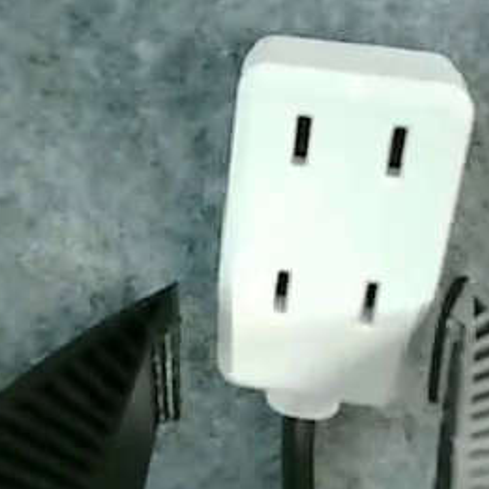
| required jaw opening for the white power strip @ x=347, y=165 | 29 millimeters |
